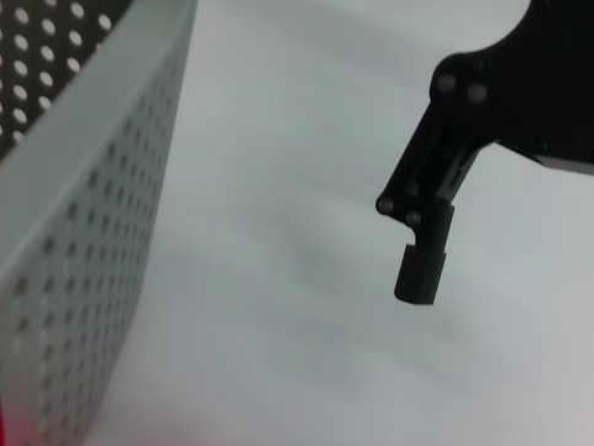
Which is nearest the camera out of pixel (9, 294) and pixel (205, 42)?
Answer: Pixel (9, 294)
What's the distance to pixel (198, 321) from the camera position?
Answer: 0.292 m
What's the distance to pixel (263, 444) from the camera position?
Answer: 0.261 m
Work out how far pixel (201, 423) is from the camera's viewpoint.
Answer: 0.261 m
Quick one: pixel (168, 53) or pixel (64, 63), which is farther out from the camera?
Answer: Pixel (64, 63)
